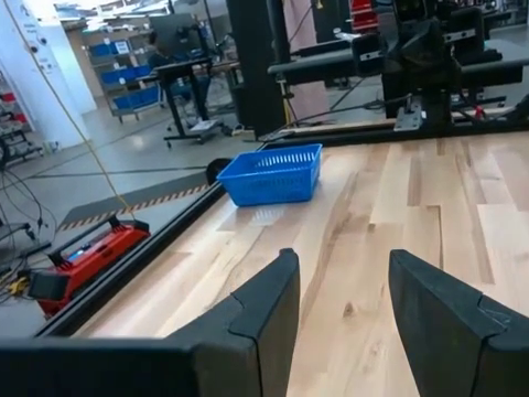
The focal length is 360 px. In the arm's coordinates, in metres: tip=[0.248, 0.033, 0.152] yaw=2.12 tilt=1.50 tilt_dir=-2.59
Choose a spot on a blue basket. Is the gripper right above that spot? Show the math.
Blue basket: pixel (269, 176)
Spot straight below the gripper: below the picture
Error right in the picture ≈ -0.092 m
Error up in the picture ≈ 0.402 m
Picture right, in the arm's axes = (cos(yaw), sin(yaw)) = (cos(2.12), sin(2.12)) = (-0.522, 0.853)
Picture up, in the arm's axes = (-sin(yaw), cos(yaw)) = (-0.853, -0.522)
Move = error right × picture right + error up × picture up = -0.092 × (-0.522, 0.853) + 0.402 × (-0.853, -0.522) = (-0.295, -0.288) m
New position = tip + move = (0.248, 0.033) + (-0.295, -0.288) = (-0.047, -0.255) m
Distance to move = √((-0.295)² + (-0.288)²) = 0.412 m
Lined up (within 0.02 m)? 0.412 ≥ 0.02, so no
